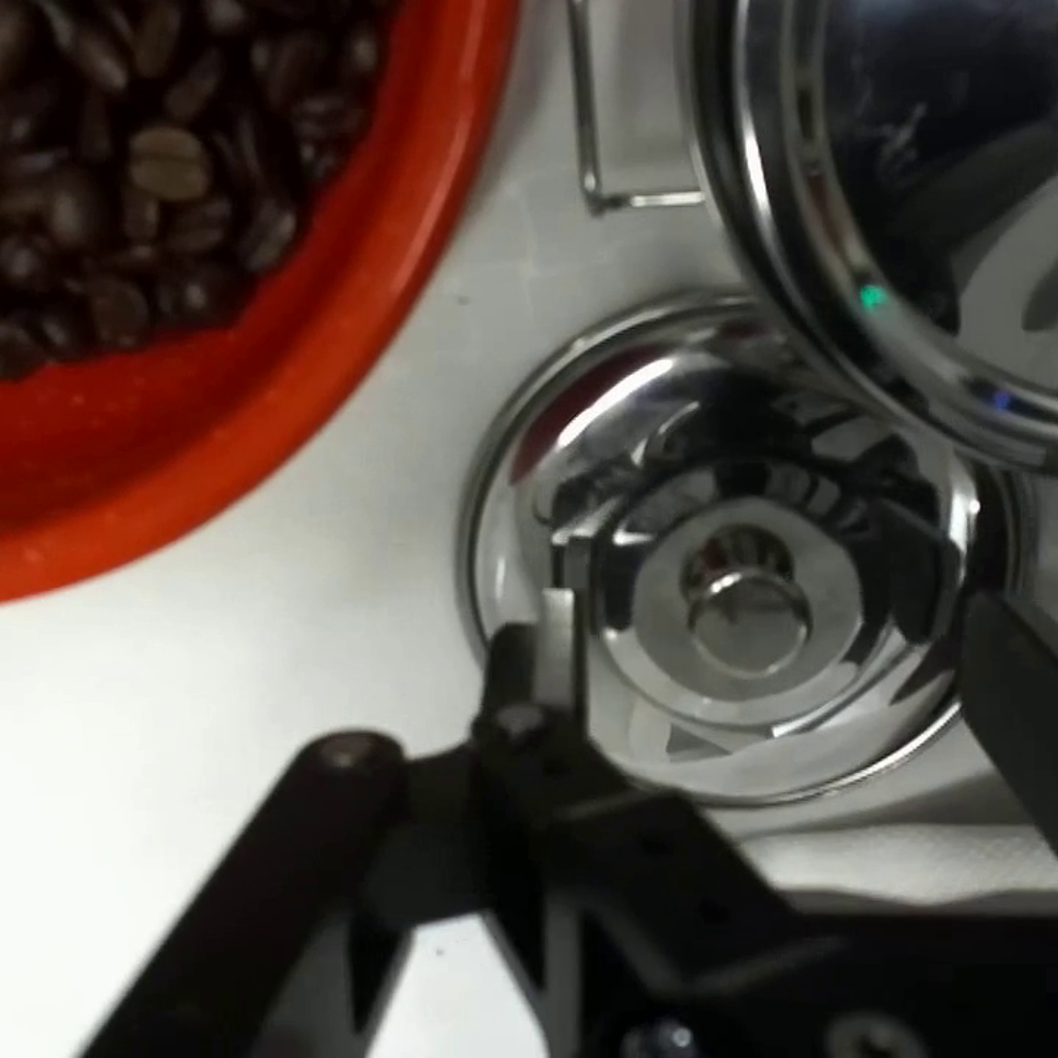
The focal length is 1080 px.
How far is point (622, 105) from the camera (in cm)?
14.8
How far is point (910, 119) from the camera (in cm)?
11.2
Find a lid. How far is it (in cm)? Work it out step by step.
Position in the image: (769, 531)
Endpoints: (505, 410), (953, 716)
Size in the image = √((953 - 505)² + (716 - 410)²) = 543 px
Physical size ≈ 8.7 cm
Distance from the camera = focal length · physical size / size in the image = 1080 · 8.7 / 543 = 17.3 cm
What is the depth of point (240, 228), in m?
0.141
